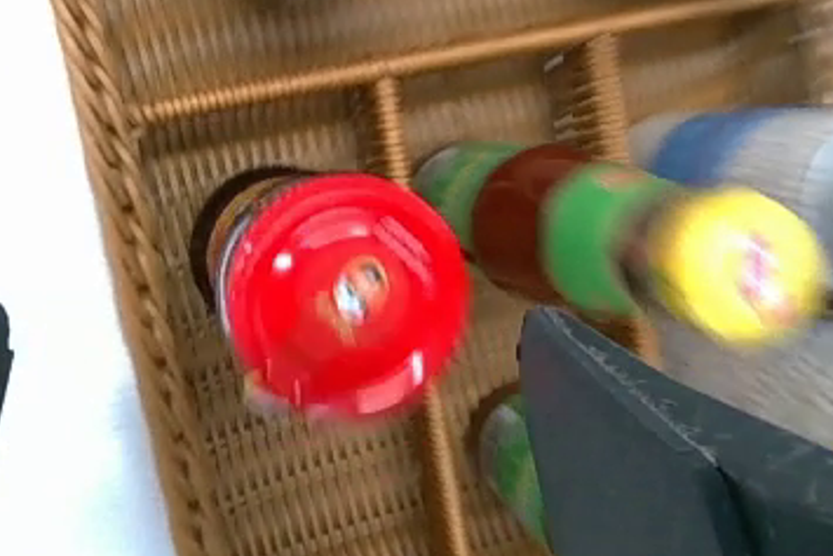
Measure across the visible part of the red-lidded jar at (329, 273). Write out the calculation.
Actual span ≈ 6.4 cm
Edge pixels: (317, 417), (338, 173)
Span in the image = √((338 − 317)² + (417 − 173)²) = 245 px
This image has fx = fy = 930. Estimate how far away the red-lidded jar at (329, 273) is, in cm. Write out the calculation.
Depth = focal length × actual span / span in the image = 930 × 6.4 / 245 = 24.3 cm
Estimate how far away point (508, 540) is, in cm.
41.1
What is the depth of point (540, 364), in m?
0.136
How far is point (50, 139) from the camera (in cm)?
36.3
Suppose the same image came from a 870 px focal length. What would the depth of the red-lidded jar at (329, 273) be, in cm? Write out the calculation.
Depth = focal length × actual span / span in the image = 870 × 6.4 / 245 = 22.7 cm
